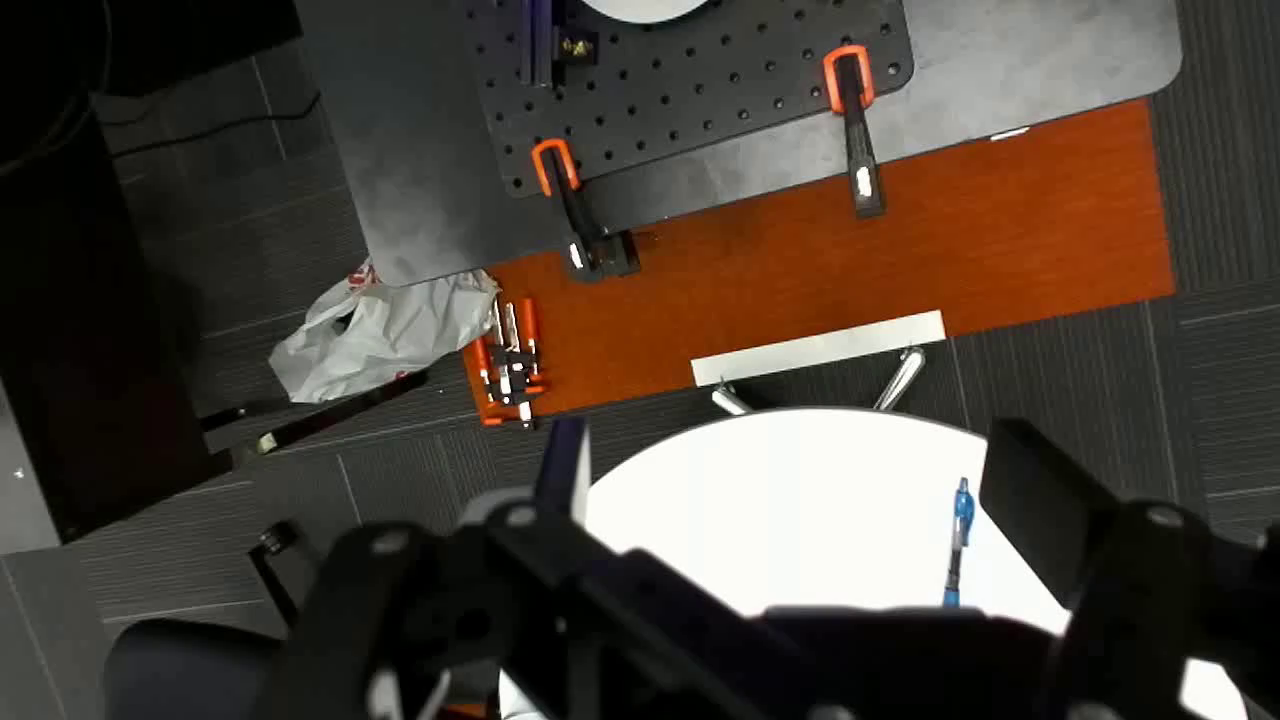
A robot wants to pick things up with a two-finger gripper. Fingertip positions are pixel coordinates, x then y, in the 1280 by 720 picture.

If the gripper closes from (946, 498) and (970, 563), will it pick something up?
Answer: No

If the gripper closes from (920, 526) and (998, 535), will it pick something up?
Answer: Yes

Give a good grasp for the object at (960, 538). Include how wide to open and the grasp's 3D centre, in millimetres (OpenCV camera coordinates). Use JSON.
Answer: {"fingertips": [[935, 530], [980, 535]], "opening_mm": 32, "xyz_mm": [240, 131, 564]}

